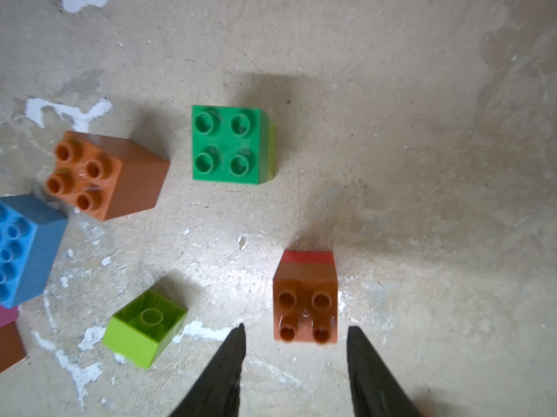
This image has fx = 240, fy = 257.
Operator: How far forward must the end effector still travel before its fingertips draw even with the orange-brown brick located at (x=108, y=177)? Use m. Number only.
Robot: 0.044
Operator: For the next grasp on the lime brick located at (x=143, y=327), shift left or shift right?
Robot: left
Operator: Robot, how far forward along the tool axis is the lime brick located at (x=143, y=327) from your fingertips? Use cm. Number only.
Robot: 3.1
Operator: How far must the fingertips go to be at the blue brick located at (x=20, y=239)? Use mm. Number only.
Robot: 182
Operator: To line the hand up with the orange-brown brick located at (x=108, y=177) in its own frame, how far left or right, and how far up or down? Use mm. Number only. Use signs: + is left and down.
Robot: (90, -50)
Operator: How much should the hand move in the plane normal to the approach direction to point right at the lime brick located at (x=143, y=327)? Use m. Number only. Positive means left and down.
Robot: (0.089, 0.033)
